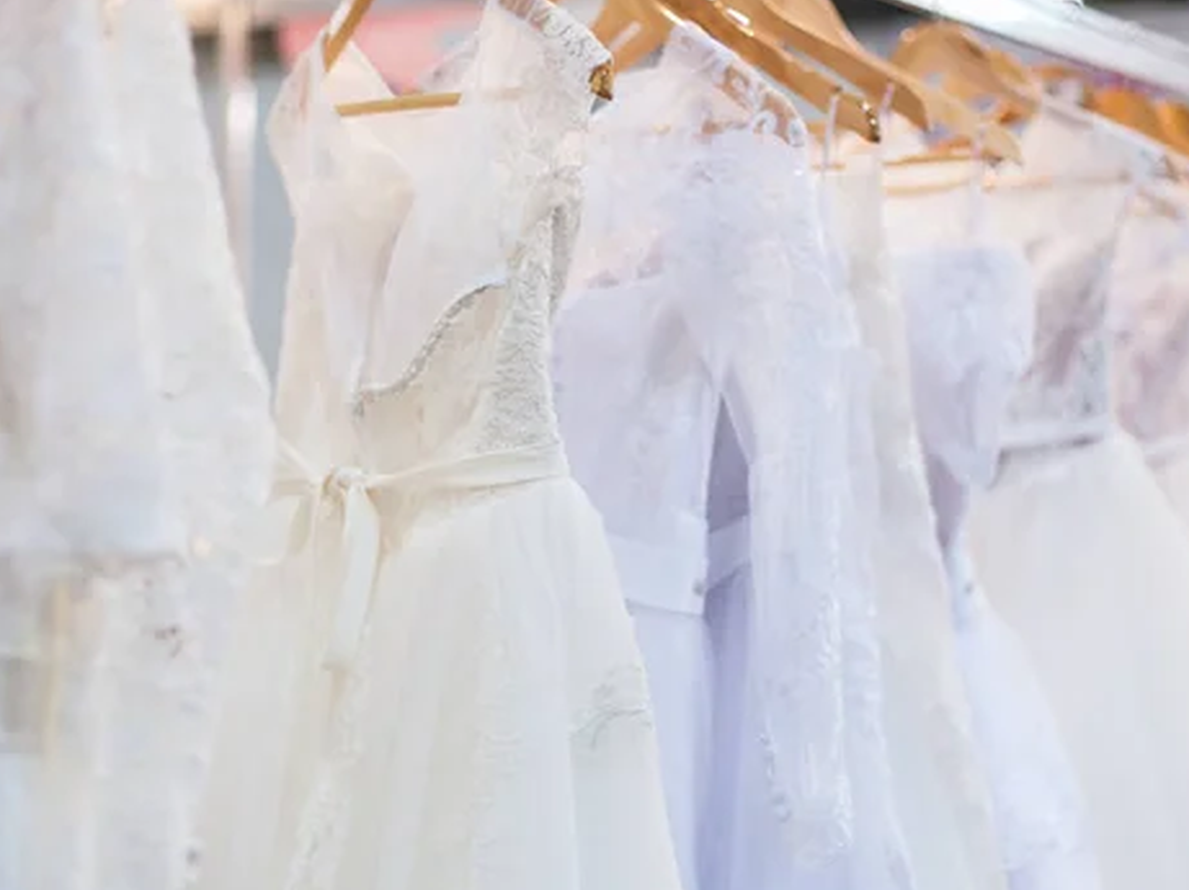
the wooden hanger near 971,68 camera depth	4.02 metres.
